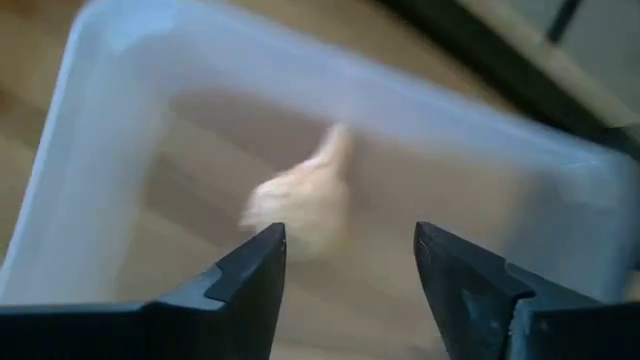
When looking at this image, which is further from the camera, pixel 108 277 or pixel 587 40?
pixel 587 40

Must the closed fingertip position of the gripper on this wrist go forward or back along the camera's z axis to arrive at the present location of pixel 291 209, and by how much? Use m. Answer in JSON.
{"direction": "forward", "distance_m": 0.043}

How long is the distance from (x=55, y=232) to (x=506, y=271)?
0.558 ft

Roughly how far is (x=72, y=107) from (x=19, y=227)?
5.5cm

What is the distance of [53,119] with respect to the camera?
137mm

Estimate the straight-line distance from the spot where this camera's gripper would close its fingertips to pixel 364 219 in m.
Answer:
0.060

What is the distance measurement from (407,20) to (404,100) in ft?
0.137

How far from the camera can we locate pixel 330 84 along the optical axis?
164 millimetres

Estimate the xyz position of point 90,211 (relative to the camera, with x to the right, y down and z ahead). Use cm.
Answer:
(-10.3, 1.3, 14.1)

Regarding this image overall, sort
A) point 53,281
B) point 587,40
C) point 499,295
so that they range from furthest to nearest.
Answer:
point 587,40 → point 53,281 → point 499,295

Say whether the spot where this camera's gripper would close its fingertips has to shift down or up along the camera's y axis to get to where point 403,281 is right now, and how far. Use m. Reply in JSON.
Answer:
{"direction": "down", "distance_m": 0.036}

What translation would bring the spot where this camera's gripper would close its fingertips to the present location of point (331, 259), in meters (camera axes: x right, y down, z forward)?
(-0.008, 0.021, 0.055)

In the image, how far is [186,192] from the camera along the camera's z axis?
0.149m

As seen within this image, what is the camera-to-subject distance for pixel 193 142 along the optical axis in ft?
0.490

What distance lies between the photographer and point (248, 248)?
0.083m

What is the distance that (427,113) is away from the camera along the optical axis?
0.579 ft

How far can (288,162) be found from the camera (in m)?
0.160

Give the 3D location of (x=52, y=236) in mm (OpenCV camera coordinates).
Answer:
(-118, 24, 138)

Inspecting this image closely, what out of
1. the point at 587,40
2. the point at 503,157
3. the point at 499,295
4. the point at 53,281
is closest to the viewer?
the point at 499,295

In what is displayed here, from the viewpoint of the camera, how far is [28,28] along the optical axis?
0.134 m

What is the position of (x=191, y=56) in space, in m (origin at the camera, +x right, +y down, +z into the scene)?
(-0.062, -0.057, 0.149)

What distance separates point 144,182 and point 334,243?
93mm

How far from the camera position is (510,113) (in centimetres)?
18.7

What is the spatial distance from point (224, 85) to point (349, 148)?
6.7 cm

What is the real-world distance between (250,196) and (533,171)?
0.541 ft

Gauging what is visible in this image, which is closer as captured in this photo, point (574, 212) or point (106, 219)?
point (106, 219)

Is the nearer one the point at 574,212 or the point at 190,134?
the point at 190,134
